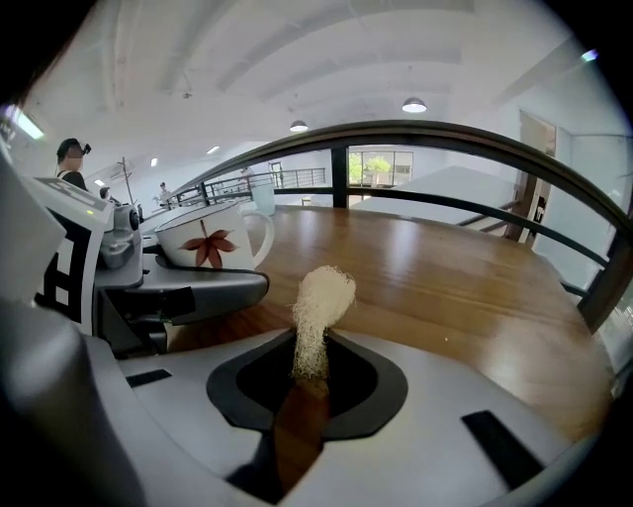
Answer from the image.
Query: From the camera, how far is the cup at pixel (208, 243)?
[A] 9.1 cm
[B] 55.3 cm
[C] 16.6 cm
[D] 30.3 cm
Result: [A]
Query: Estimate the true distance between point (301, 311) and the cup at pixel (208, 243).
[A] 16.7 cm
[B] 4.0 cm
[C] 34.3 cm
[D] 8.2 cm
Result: [D]
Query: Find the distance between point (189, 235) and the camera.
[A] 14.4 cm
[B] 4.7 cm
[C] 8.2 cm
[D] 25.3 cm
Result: [C]
